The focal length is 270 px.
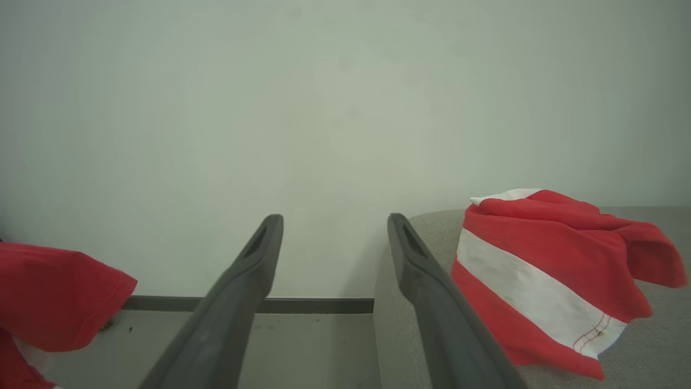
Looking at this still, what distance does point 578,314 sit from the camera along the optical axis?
0.192 meters

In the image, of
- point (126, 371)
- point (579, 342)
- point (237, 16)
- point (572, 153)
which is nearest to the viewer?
point (579, 342)

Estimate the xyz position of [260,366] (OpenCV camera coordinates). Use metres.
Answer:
(-0.185, 0.334, 0.561)

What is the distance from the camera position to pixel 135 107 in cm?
44.7

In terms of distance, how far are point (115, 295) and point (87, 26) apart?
433 millimetres

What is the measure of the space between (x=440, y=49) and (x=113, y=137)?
0.581m

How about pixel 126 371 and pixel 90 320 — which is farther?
pixel 126 371

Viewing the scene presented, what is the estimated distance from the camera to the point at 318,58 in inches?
16.00

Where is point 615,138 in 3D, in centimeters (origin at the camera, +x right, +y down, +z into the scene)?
(46.3, -12.4, 44.0)

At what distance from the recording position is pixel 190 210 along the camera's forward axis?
541 mm

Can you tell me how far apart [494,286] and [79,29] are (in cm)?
66.7

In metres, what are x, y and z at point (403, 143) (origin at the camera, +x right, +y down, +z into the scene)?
(0.099, -0.119, 0.466)

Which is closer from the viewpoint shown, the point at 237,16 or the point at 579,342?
the point at 579,342

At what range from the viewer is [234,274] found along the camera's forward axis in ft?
0.264

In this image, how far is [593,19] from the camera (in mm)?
360

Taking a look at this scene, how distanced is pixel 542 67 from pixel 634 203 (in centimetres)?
34.6

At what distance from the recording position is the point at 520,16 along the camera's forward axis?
36.7 centimetres

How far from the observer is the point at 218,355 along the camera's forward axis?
0.060 meters

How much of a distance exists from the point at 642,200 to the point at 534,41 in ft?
1.278

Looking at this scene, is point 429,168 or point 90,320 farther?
point 429,168

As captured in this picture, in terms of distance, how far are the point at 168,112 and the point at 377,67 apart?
14.17 inches

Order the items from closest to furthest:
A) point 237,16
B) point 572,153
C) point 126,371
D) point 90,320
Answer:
point 90,320
point 237,16
point 572,153
point 126,371

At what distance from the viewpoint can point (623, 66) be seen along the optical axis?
15.14 inches
